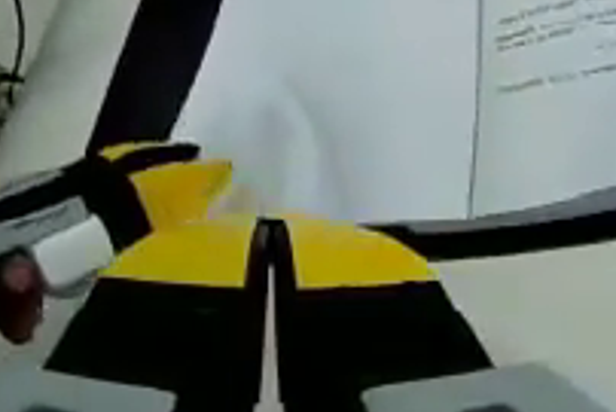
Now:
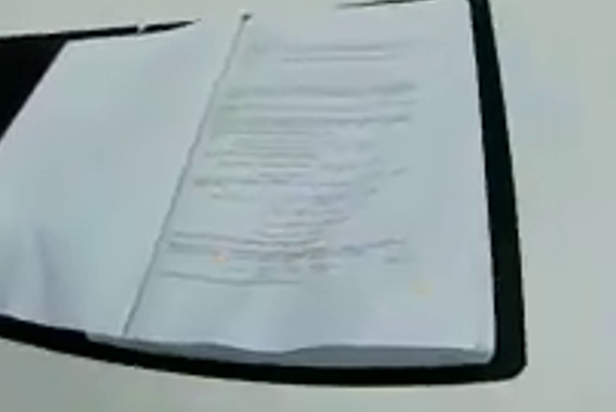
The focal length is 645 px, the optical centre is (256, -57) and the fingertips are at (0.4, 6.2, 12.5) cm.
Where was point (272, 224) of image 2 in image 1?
out of view
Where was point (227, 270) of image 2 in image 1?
[595, 50]
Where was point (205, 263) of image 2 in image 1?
[560, 52]
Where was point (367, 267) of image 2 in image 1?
out of view
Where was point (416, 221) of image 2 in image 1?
out of view
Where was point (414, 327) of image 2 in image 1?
out of view
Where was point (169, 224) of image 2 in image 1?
[485, 11]
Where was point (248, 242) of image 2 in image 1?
out of view
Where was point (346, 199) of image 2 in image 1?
out of view
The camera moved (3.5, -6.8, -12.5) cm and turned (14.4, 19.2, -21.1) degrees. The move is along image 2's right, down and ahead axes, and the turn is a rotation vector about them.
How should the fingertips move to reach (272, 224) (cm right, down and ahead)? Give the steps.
Match in image 1: out of view, so can't triangulate
Depth ~ 33.8 cm
Right of the camera ~ 0.9 cm
Down from the camera ~ 15.8 cm
From the fingertips = (right, down, depth) - fingertips = (0.9, 15.8, 33.8) - (0.4, 6.2, 12.5) = (0.5, 9.6, 21.3) cm
Between the fingers? no
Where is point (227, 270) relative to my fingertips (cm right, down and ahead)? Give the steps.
Match in image 1: (595, 50)
Lens distortion: too large to triangulate
Depth ~ 31.5 cm
Right of the camera ~ -1.6 cm
Down from the camera ~ 17.6 cm
From the fingertips = (right, down, depth) - fingertips = (-1.6, 17.6, 31.5) - (0.4, 6.2, 12.5) = (-2.0, 11.4, 19.0) cm
Between the fingers? no
